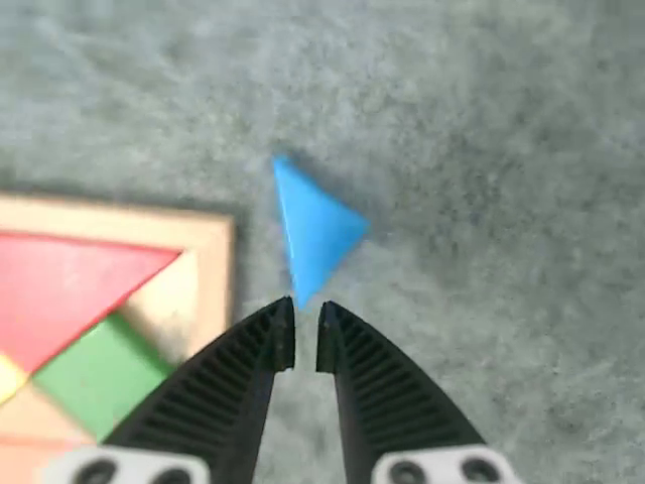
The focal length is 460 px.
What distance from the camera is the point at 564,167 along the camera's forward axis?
0.14m

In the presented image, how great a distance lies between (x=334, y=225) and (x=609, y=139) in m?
0.09

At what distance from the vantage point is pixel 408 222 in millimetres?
143

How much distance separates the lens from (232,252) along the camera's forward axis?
141 mm

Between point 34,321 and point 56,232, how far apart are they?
3.1cm

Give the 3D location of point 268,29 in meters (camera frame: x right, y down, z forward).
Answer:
(-0.014, -0.058, 0.128)

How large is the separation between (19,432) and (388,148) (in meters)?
0.16

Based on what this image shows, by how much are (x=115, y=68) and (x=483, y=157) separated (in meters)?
0.11

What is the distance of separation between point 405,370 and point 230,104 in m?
0.09

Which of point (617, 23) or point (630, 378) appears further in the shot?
point (630, 378)

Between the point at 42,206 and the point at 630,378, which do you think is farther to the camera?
the point at 630,378

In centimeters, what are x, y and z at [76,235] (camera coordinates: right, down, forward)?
(-7.1, 0.0, 13.5)

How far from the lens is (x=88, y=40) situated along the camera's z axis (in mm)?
129

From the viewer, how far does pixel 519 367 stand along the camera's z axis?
155mm

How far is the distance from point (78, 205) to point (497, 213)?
0.416 feet

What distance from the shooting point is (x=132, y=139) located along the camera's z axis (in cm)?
13.7

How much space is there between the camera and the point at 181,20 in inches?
5.03

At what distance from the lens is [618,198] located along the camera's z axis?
0.14m

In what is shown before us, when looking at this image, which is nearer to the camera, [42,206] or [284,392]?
[42,206]

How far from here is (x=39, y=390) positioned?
152 mm

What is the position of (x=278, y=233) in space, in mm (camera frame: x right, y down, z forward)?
(-12, -1, 145)
